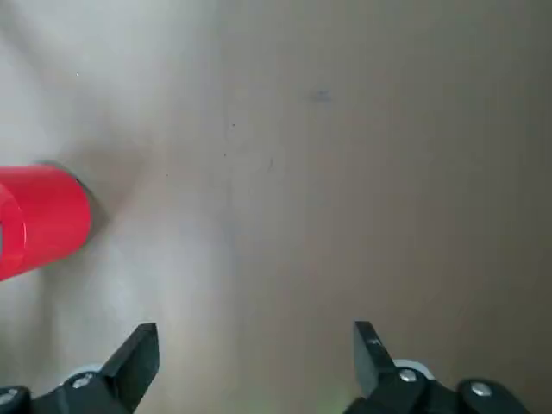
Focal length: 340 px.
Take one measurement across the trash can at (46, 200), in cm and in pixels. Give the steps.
Real size ≈ 17.5 cm
Opposite edges: (46, 165), (46, 264)
Apparent size = 264 - 165 = 99 px
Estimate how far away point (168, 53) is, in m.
0.59
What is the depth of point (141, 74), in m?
0.60
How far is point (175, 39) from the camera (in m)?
0.59
